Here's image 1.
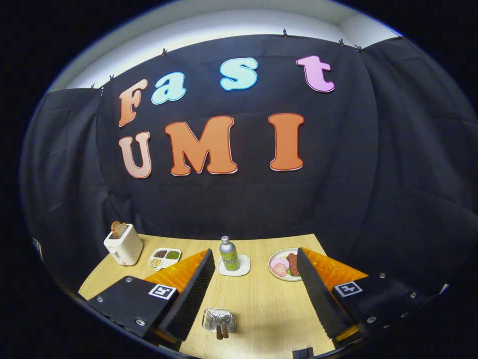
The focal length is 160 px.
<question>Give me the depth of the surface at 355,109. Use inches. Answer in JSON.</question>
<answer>{"estimate_in": 23.1}</answer>
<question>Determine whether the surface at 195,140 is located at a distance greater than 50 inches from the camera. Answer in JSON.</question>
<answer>{"estimate": false}</answer>
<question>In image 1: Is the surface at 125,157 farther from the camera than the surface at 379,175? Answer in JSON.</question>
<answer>{"estimate": true}</answer>
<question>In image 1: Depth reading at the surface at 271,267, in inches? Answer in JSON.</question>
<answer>{"estimate_in": 20.6}</answer>
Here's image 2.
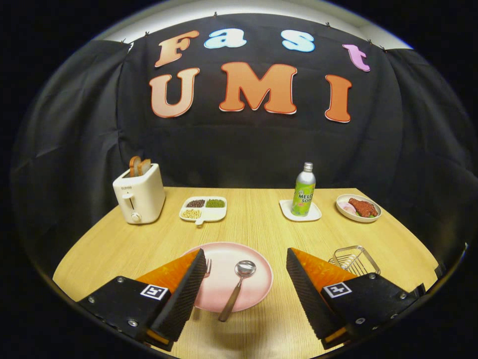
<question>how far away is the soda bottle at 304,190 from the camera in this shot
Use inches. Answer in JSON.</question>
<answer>{"estimate_in": 17.6}</answer>
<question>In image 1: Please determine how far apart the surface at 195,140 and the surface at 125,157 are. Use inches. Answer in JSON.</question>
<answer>{"estimate_in": 19.8}</answer>
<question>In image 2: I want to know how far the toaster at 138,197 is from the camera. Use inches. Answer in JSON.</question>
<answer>{"estimate_in": 15.6}</answer>
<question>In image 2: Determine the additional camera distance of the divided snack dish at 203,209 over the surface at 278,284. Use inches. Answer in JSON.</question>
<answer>{"estimate_in": 10.5}</answer>
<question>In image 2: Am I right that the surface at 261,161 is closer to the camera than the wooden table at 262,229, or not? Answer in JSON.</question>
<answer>{"estimate": false}</answer>
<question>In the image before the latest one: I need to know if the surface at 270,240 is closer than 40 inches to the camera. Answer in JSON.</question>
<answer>{"estimate": true}</answer>
